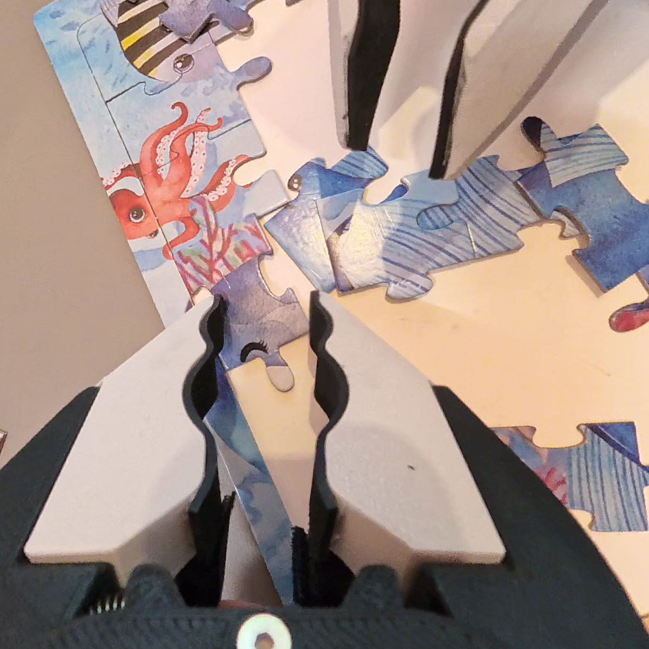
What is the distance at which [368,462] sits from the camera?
0.252 feet

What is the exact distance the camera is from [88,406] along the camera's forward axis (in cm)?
8.2

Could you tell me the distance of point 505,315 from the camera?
156 mm

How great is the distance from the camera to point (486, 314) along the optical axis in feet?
0.51

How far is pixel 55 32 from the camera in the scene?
16.4 centimetres

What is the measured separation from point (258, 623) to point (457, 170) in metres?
0.09

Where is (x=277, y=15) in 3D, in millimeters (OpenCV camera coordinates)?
(-19, -115, 167)

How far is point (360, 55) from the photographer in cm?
10.1

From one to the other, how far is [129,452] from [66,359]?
9.9 centimetres

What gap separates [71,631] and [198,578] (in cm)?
11.0

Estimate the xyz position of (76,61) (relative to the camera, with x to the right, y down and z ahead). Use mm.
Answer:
(-98, -103, 163)

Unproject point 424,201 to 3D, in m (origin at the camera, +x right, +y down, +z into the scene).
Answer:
(0.033, -0.042, 0.159)

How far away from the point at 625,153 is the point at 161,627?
19.0 cm

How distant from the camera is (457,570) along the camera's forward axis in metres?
0.06

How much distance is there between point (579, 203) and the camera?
16.1 centimetres

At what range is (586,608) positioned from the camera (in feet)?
0.20
